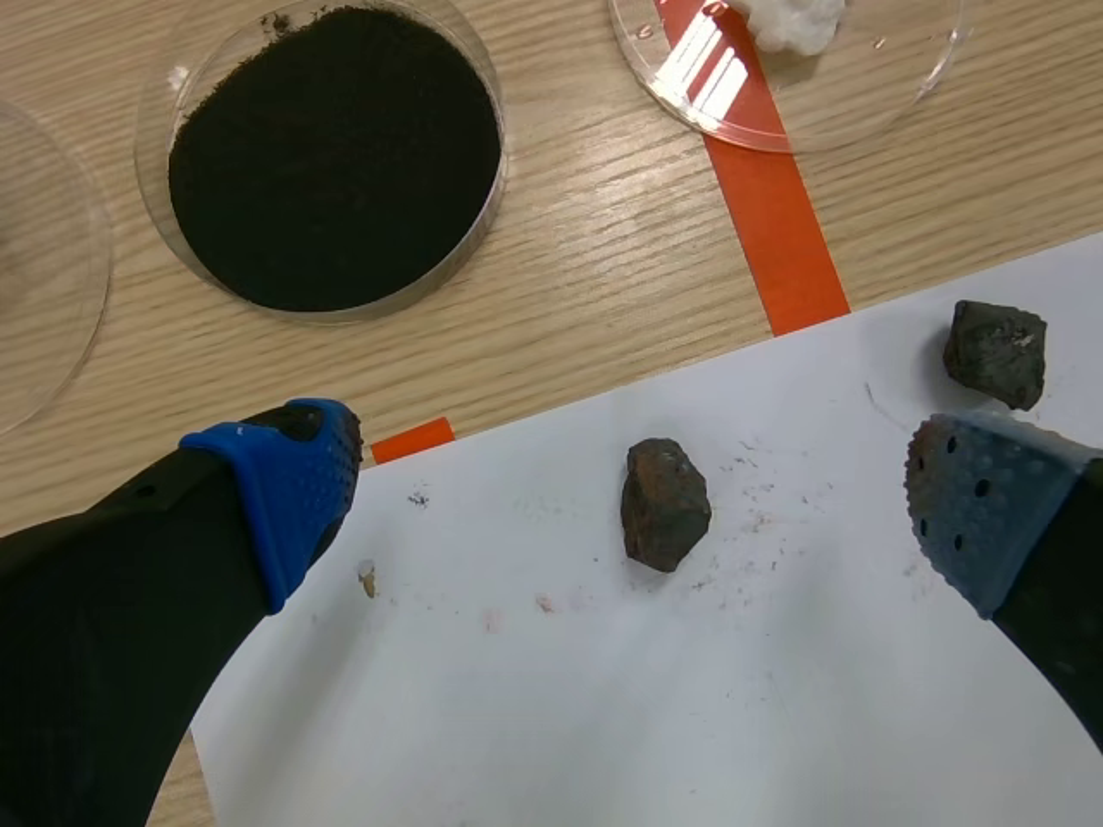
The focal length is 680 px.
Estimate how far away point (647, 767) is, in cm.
15.6
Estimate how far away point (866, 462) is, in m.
0.161
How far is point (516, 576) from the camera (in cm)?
15.9
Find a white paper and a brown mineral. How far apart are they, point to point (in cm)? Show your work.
White paper: at (690, 726), depth: about 15.7 cm
Brown mineral: at (667, 503), depth: about 13.9 cm
Difference in the image plane: about 5.4 cm
Depth difference = 15.7 - 13.9 = 1.8 cm
Straight-line distance = sqrt(difference in the image plane^2 + depth difference^2) = sqrt(5.4^2 + 1.8^2) = 5.7 cm
